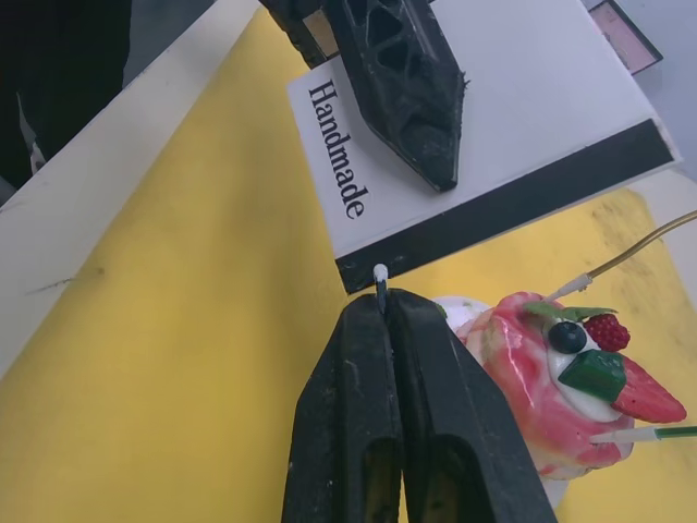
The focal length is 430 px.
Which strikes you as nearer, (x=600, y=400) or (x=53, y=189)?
(x=600, y=400)

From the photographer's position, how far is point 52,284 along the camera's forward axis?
192mm

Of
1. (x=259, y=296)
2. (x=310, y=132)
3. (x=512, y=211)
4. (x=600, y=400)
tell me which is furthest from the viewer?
(x=259, y=296)

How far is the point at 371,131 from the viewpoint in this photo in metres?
0.121

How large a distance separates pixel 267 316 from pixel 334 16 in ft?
0.448

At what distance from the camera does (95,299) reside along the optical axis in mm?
186

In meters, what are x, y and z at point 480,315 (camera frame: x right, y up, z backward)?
(0.068, -0.029, -0.217)

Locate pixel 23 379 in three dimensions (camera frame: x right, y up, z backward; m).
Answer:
(-0.122, -0.046, -0.161)

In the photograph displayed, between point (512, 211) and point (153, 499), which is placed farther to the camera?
point (153, 499)

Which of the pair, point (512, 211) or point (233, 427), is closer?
point (512, 211)

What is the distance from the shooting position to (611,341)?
0.183m

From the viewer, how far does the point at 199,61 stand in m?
0.323

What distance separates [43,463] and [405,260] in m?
0.145

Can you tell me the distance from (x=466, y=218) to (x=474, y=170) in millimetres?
12

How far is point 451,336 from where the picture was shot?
76 millimetres

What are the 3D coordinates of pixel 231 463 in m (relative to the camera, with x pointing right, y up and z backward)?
(-0.046, -0.083, -0.172)

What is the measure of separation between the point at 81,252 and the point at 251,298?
0.083 m

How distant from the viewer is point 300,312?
0.724 ft

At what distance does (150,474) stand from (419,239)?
0.441ft

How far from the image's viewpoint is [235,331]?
7.88 inches

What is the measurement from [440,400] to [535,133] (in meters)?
0.074

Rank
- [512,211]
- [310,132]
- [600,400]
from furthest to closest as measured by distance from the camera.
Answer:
[600,400]
[310,132]
[512,211]

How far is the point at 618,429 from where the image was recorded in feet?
0.559
